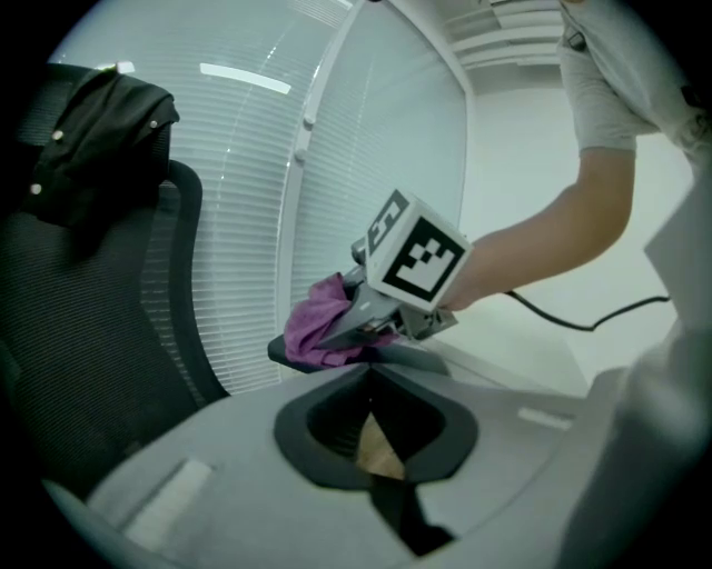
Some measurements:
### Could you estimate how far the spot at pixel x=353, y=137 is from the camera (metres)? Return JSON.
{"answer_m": 0.454}

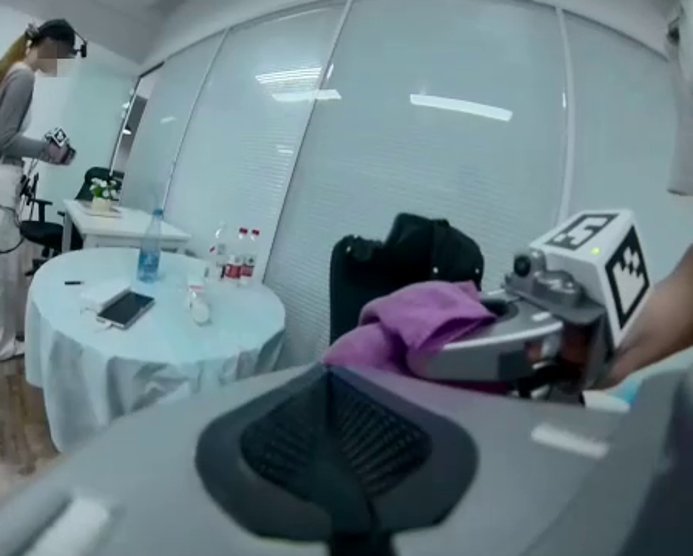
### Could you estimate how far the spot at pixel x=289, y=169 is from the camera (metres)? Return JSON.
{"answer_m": 1.039}

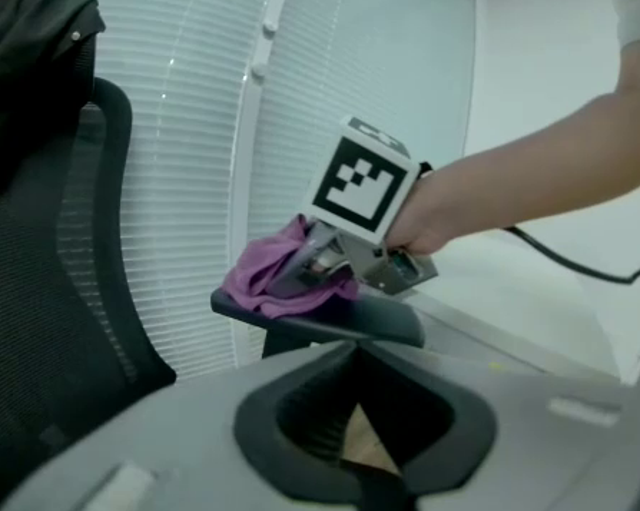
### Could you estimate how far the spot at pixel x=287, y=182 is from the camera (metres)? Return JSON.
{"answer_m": 0.511}

